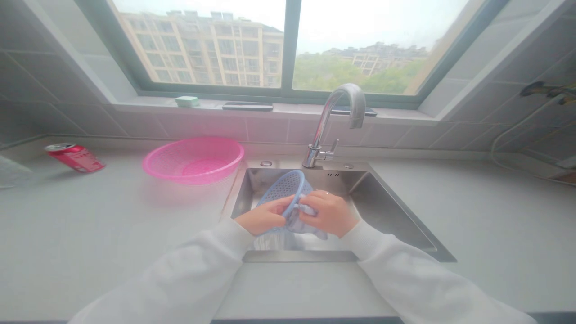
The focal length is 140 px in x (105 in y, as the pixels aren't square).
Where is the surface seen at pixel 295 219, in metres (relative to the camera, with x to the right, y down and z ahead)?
(0.029, 0.158, 0.293)

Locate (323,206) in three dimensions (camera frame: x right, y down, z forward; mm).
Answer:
(78, 109, 262)

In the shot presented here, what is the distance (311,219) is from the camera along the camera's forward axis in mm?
279

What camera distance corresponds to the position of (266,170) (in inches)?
22.57

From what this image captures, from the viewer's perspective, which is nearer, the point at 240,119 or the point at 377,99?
the point at 240,119

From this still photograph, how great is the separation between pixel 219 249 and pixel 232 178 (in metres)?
0.270

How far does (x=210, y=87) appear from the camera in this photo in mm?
599

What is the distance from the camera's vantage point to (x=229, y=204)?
37.6cm

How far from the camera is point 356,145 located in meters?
0.573

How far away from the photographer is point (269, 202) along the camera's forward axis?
29.7cm

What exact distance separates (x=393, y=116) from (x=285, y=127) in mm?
382

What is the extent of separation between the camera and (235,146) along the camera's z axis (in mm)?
562

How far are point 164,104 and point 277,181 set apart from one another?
0.522m

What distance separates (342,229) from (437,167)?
704 millimetres

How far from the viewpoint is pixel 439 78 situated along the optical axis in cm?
50.4

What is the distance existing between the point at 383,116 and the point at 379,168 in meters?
0.285

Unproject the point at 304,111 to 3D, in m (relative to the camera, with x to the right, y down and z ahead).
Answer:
(0.078, -0.230, 0.487)

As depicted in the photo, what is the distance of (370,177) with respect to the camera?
0.521 meters

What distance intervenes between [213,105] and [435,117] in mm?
796
